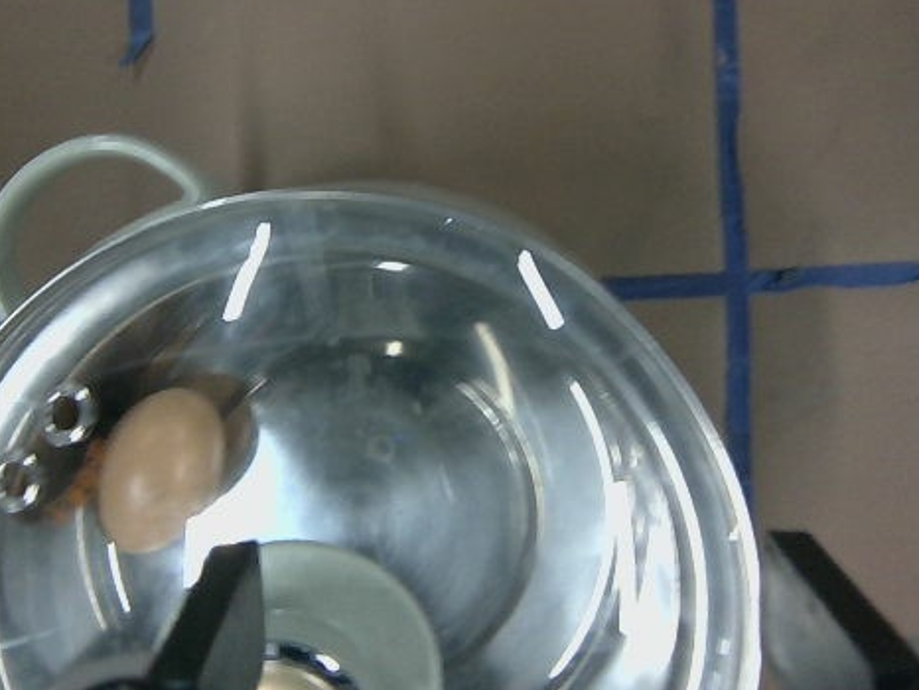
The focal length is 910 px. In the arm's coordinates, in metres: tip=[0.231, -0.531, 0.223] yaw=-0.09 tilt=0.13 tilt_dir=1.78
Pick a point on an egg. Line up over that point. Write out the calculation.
Egg: at (164, 454)
Spot straight below the gripper: (492, 403)
Error right in the picture ≈ -0.113 m
Error up in the picture ≈ -0.010 m
Picture right, in the arm's axes = (cos(yaw), sin(yaw)) = (cos(-0.09), sin(-0.09)) = (0.996, -0.090)
Picture up, in the arm's axes = (-sin(yaw), cos(yaw)) = (0.090, 0.996)
Move = error right × picture right + error up × picture up = -0.113 × (0.996, -0.090) + (-0.010) × (0.090, 0.996) = (-0.113, 0.000) m
New position = tip + move = (0.231, -0.531) + (-0.113, 0.000) = (0.118, -0.531) m
Length of the move = √((-0.113)² + 0.000²) = 0.113 m
Lined up before moving (within 0.02 m)? 0.113 ≥ 0.02, so no
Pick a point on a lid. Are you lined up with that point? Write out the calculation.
Lid: at (379, 379)
Spot straight below the gripper: (492, 403)
Error right in the picture ≈ -0.043 m
Error up in the picture ≈ 0.009 m
Picture right, in the arm's axes = (cos(yaw), sin(yaw)) = (cos(-0.09), sin(-0.09)) = (0.996, -0.090)
Picture up, in the arm's axes = (-sin(yaw), cos(yaw)) = (0.090, 0.996)
Move = error right × picture right + error up × picture up = -0.043 × (0.996, -0.090) + 0.009 × (0.090, 0.996) = (-0.042, 0.013) m
New position = tip + move = (0.231, -0.531) + (-0.042, 0.013) = (0.189, -0.518) m
Length of the move = √((-0.042)² + 0.013²) = 0.044 m
Lined up (within 0.02 m)? 0.044 ≥ 0.02, so no
